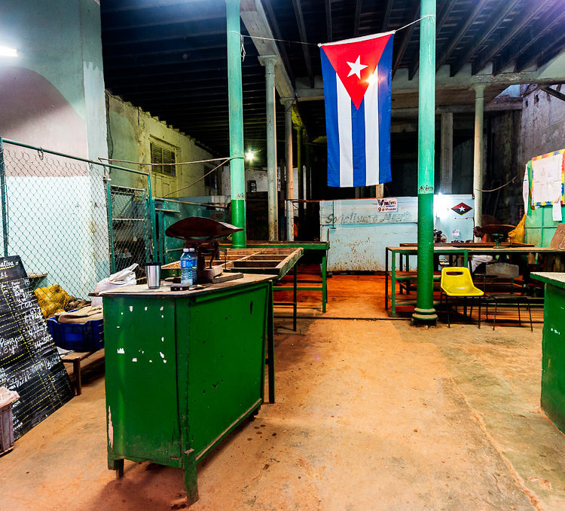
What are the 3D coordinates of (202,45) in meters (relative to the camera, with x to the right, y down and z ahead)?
(-2.00, -5.23, 8.67)

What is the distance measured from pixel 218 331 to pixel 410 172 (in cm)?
2005

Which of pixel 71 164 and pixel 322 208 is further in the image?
pixel 322 208

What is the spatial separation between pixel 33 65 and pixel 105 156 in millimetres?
1818

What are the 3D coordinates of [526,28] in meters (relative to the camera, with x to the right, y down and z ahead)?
(5.98, -5.56, 8.52)

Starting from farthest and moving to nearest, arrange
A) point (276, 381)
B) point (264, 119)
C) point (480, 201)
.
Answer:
1. point (264, 119)
2. point (480, 201)
3. point (276, 381)

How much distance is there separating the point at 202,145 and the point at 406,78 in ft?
33.0

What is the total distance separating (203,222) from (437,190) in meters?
17.0

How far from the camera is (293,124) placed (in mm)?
14484

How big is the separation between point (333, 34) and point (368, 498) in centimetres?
982

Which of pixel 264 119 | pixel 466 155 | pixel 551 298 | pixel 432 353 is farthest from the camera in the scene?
pixel 466 155

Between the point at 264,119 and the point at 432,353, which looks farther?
the point at 264,119

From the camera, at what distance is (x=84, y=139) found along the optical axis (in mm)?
6105

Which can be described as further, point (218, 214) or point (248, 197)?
point (248, 197)

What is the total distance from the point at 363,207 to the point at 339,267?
2.03 metres

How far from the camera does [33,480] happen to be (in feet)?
7.48

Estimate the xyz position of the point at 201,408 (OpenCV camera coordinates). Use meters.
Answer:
(-0.51, 0.96, 2.18)

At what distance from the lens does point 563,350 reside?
260 cm

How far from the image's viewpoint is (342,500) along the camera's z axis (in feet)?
6.72

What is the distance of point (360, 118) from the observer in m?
5.51

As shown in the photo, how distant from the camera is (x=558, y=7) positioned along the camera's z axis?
24.5ft

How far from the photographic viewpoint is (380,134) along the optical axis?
5.46 m

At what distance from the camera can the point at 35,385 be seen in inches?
122
